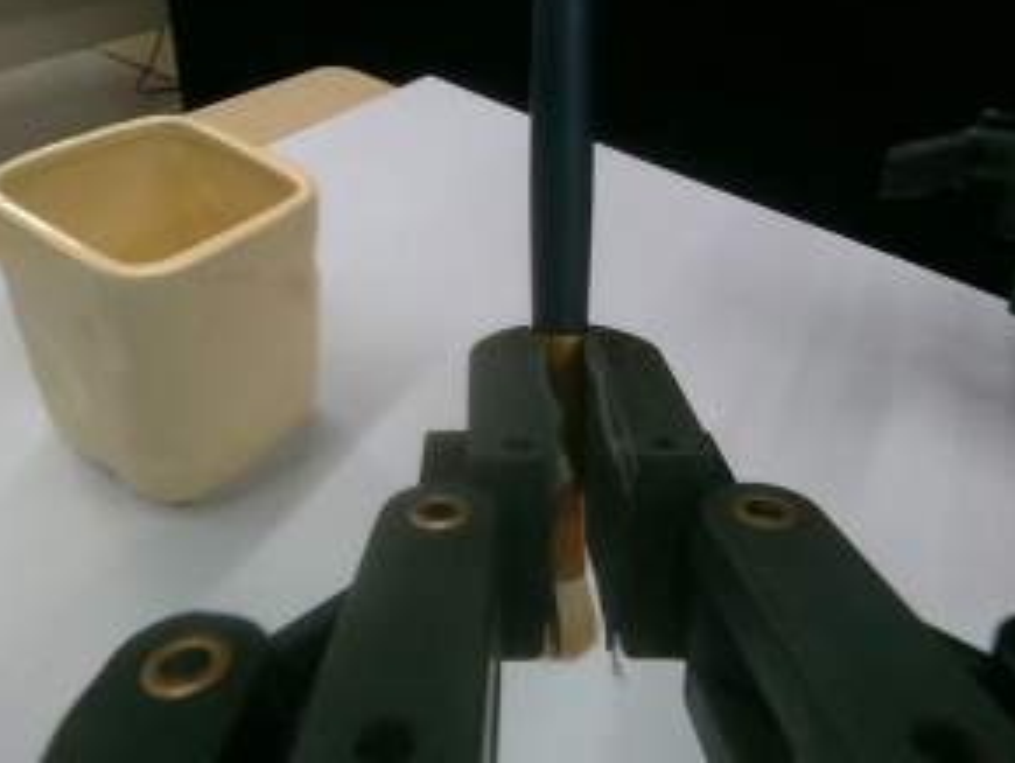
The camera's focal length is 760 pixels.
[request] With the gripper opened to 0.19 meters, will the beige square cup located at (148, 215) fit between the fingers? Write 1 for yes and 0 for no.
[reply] 1
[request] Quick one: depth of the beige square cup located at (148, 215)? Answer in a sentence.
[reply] The estimated depth of the beige square cup located at (148, 215) from the camera is 29.3 centimeters.
